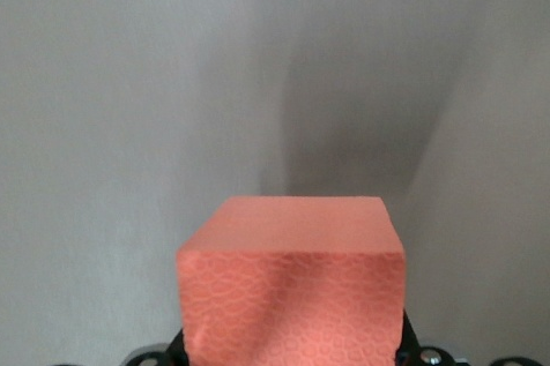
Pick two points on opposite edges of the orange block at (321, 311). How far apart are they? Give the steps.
Real size ~ 5.6 cm
Edge pixels: (181, 311), (402, 311)
Apparent size = 402 - 181 = 221 px
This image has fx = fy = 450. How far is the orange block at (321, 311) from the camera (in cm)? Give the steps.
Depth = focal length * real size / apparent size = 450 * 5.6 / 221 = 11.4 cm
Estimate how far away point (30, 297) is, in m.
0.228
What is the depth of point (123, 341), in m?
0.241
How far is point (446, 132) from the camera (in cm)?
22.7
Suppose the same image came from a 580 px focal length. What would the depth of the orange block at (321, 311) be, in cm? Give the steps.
Depth = focal length * real size / apparent size = 580 * 5.6 / 221 = 14.7 cm
